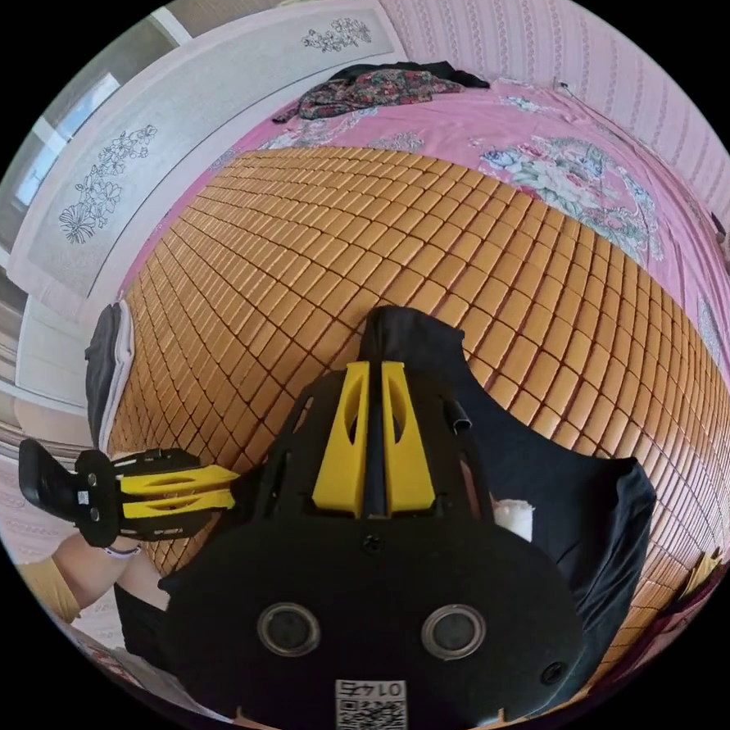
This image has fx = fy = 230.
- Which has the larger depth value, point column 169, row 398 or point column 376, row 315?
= point column 169, row 398
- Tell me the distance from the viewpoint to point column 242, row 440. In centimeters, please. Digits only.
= 19.9
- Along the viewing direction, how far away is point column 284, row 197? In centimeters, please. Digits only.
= 28.5
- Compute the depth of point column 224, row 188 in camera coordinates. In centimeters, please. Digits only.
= 37.1
